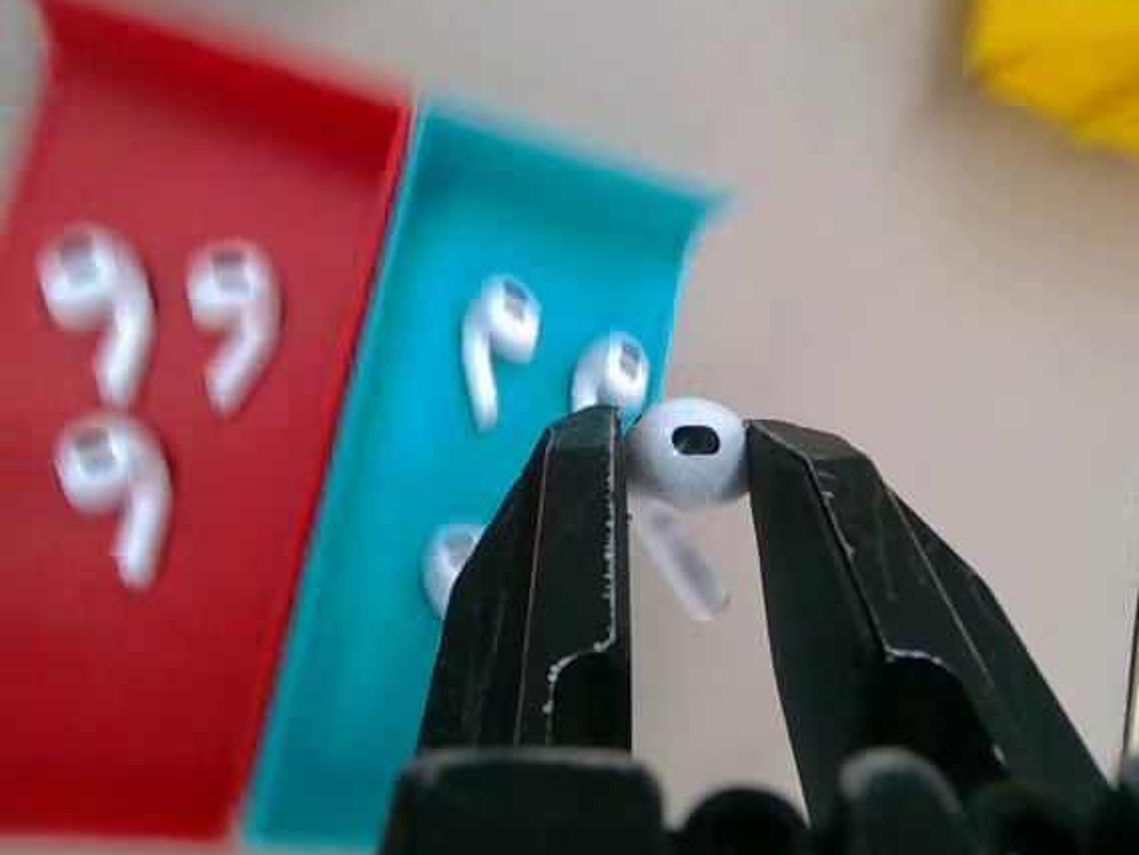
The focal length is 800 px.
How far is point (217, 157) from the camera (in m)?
0.175
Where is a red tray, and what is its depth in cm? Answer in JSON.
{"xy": [181, 139], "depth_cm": 17.3}
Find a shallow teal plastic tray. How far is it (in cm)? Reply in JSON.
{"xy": [496, 203], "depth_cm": 19.2}
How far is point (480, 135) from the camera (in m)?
0.167
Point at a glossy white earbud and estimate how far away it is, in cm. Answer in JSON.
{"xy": [91, 273], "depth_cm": 15.7}
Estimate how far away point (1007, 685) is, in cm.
6.1
